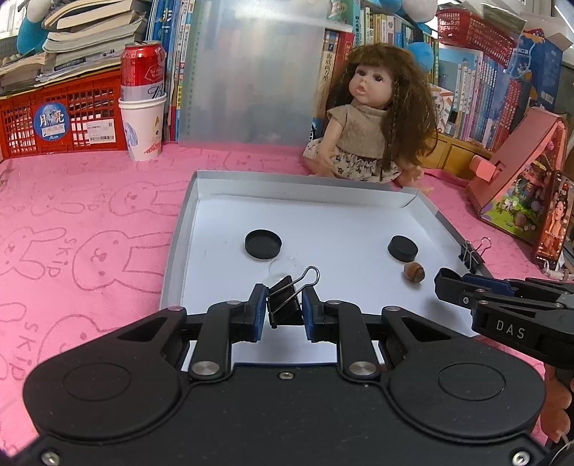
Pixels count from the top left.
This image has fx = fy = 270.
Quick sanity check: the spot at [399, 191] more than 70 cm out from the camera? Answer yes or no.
No.
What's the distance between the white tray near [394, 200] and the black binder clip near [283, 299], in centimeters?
Around 26.5 cm, point to point.
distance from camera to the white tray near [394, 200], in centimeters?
35.0 cm.
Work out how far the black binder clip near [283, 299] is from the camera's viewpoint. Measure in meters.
The camera is 0.147 m from the black binder clip near [283, 299].
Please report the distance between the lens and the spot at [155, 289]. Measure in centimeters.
Around 19.3 cm.
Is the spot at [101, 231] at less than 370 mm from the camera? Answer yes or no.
Yes.
